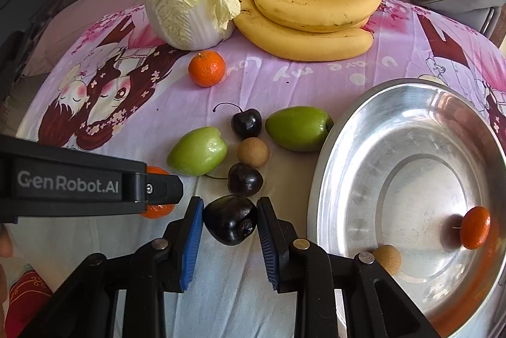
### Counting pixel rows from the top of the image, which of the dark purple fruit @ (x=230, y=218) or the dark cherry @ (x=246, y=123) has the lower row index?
The dark cherry

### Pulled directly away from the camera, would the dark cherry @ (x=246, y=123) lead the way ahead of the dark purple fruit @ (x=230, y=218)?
Yes

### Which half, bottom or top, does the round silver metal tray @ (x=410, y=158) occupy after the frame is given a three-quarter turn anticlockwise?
Bottom

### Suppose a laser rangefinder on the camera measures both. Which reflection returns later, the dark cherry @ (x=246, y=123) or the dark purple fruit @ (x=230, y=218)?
The dark cherry

